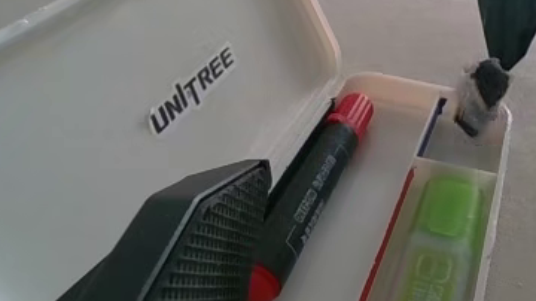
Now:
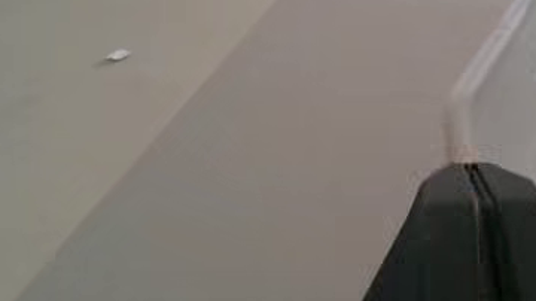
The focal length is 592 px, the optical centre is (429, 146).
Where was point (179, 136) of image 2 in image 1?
out of view
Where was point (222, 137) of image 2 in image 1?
out of view
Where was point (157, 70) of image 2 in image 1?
out of view
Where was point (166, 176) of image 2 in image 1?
out of view
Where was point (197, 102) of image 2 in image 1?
out of view
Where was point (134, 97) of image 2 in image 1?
out of view
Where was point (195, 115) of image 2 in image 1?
out of view
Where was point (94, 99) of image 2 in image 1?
out of view
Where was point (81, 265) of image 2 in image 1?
out of view
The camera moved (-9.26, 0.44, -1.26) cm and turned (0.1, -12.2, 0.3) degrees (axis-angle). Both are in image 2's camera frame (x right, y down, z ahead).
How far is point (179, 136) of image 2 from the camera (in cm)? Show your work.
Same point in image 1: out of view, so can't triangulate
Estimated depth ≈ 31.2 cm
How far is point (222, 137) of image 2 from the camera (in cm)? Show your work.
Same point in image 1: out of view, so can't triangulate
Estimated depth ≈ 30.8 cm
